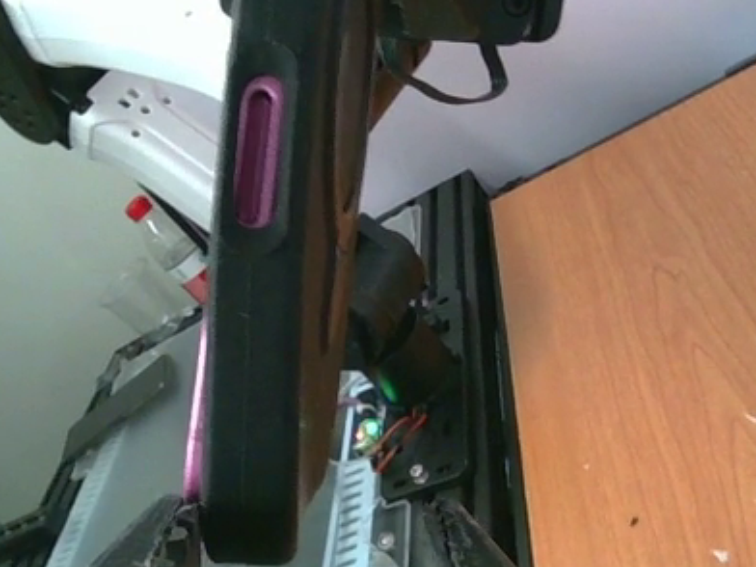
lateral move to align with the black case at 305,8 - 0.1 centimetres to the left
the black case at 305,8 forward distance from tips along the gripper's pointing direction - 2.9 centimetres
